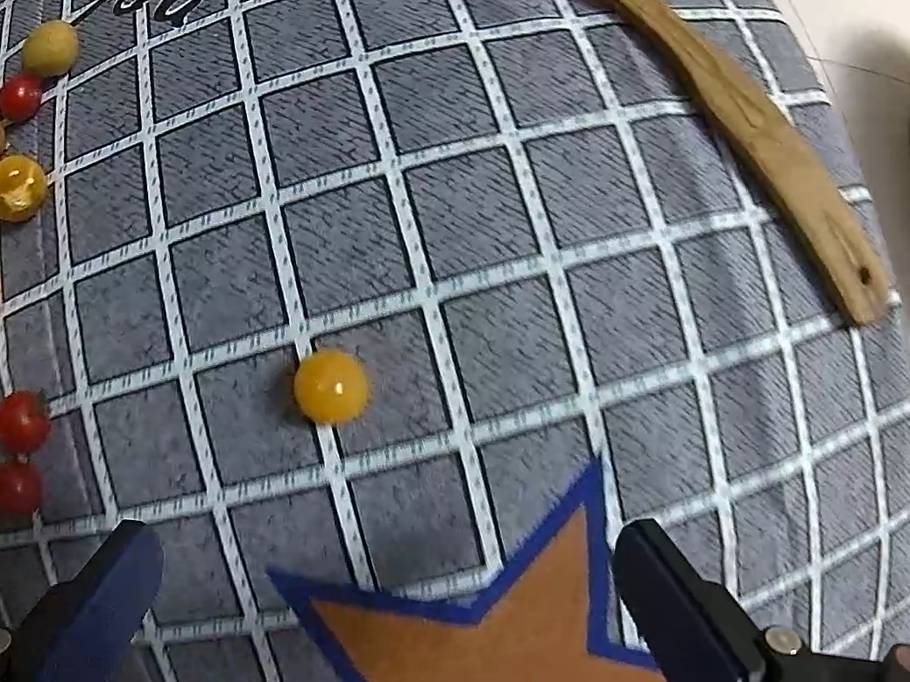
Which side of the lone yellow tomato near (331, 386) is the inner side, facing the long wooden stick near (673, 35), in the image, right or left? -> Right.
If the photo were a map with north at the top, would the orange star near (487, 669) be south of the long wooden stick near (673, 35)? -> Yes.
To bring the lone yellow tomato near (331, 386) into the middle of the view after focusing on the long wooden stick near (673, 35), should I tell the operator to pan left or right? -> Left.
